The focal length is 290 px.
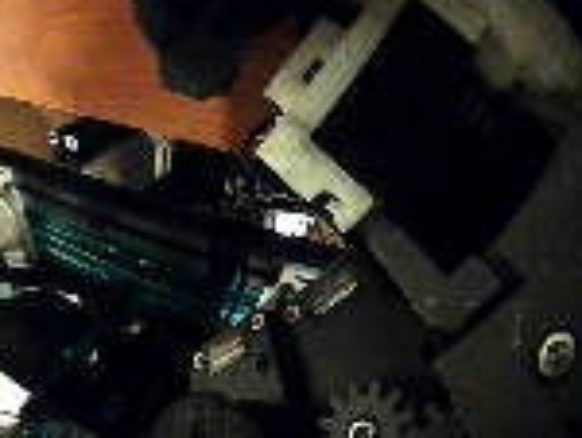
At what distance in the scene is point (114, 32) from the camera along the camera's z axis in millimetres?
124

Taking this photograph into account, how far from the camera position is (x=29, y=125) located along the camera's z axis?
36.51 inches

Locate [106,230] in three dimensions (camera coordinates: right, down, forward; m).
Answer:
(-0.198, 0.021, 0.284)

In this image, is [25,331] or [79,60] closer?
[79,60]

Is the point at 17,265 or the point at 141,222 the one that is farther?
the point at 17,265

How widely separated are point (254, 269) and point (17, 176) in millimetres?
310

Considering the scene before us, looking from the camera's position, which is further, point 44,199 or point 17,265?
point 17,265

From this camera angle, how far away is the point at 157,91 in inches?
5.74

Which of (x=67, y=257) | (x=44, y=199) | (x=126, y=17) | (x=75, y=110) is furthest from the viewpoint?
(x=67, y=257)

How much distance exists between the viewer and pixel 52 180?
26.3cm

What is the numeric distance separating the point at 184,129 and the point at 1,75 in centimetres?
17.5

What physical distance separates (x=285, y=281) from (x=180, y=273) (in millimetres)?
111

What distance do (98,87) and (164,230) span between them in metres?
0.163

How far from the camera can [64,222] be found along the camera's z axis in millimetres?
287

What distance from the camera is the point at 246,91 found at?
0.478 ft

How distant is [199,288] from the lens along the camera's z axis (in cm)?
31.3

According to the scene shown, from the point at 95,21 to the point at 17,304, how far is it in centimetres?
47.0

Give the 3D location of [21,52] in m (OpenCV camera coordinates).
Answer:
(-0.188, -0.119, 0.126)

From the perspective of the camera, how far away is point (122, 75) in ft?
0.458

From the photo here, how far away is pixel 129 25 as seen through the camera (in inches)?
4.82

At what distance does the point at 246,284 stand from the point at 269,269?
0.111 feet

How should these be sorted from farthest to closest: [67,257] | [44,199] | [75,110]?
[67,257]
[44,199]
[75,110]

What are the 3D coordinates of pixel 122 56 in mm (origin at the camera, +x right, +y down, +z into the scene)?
(-93, -95, 133)
